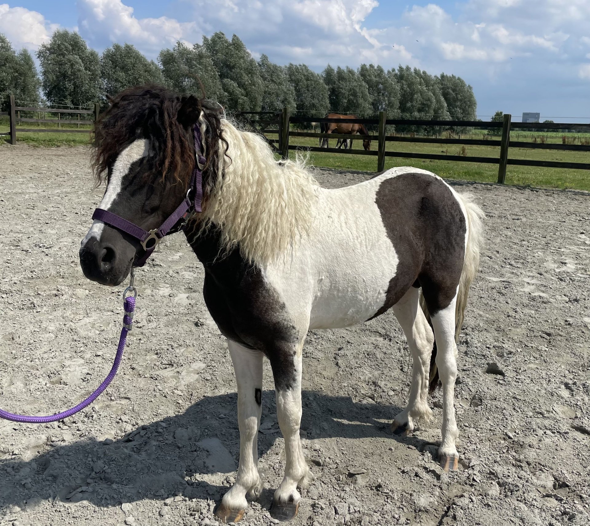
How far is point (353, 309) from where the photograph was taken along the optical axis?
2.51 m

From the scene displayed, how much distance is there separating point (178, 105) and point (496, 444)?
2.60 meters

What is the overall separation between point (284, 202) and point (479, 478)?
184 cm

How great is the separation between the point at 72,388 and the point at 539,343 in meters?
3.70

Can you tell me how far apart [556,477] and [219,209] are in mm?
2282

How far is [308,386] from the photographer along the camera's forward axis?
3.49 m

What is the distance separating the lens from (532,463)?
2.69m

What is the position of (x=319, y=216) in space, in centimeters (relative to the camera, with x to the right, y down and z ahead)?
(12, -23, 241)

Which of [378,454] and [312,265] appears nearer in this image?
[312,265]

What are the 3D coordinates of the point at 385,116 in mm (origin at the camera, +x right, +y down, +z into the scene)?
(2547, -4121, 13438)

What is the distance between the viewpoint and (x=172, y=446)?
281 cm

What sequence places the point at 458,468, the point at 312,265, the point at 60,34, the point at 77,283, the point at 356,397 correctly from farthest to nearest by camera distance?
1. the point at 60,34
2. the point at 77,283
3. the point at 356,397
4. the point at 458,468
5. the point at 312,265

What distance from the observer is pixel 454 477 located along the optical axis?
2635 millimetres

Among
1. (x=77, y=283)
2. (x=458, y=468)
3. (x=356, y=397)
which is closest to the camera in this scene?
(x=458, y=468)

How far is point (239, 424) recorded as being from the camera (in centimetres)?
241

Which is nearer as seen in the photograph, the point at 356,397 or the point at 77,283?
the point at 356,397

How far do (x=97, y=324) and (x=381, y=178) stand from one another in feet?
9.33

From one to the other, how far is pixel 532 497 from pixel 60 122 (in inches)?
750

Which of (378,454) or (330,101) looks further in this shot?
(330,101)

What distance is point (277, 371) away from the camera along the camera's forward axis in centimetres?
223

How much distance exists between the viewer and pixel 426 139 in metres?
13.4

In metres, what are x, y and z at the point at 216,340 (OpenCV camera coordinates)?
(-0.67, 0.65, 4.05)

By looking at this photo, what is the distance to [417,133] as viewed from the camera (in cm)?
3972
